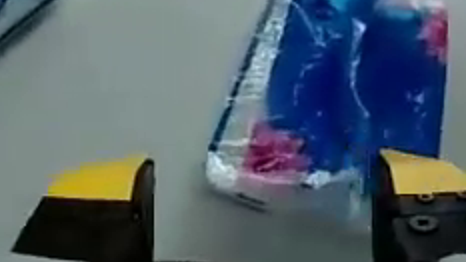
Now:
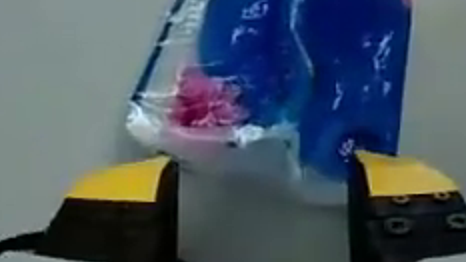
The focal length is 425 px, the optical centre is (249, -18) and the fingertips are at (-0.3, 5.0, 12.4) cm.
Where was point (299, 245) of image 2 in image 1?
out of view
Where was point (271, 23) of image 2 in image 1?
[329, 81]
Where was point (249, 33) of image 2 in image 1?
[308, 89]
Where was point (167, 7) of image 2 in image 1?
[234, 67]
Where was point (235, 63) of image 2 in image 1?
[297, 116]
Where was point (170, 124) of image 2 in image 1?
[244, 170]
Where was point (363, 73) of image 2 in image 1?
[407, 121]
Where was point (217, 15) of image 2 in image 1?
[279, 73]
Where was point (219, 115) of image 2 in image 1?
[287, 161]
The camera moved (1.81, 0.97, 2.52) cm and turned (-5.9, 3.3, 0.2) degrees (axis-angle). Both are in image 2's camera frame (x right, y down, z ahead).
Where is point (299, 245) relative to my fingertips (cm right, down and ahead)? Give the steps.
In image 1: out of view, so can't triangulate
Depth by eye ≈ 13.4 cm
Right of the camera ≈ 1.8 cm
Down from the camera ≈ 9.7 cm
Offset = (right, down, depth) − fingertips = (1.8, 9.7, 13.4) − (-0.3, 5.0, 12.4) = (2.1, 4.7, 1.0) cm
Between the fingers? no
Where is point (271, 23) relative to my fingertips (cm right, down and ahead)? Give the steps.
In image 1: (329, 81)
Lens distortion: too large to triangulate
Depth by eye ≈ 18.1 cm
Right of the camera = (x − centre x) × depth ÷ focal length = (271 − 249) × 18.1 ÷ 425 = 0.9 cm
Down from the camera = (y − centre y) × depth ÷ focal length = (23 − (-18)) × 18.1 ÷ 425 = 1.7 cm
Offset = (right, down, depth) − fingertips = (0.9, 1.7, 18.1) − (-0.3, 5.0, 12.4) = (1.2, -3.3, 5.7) cm
Between the fingers? no
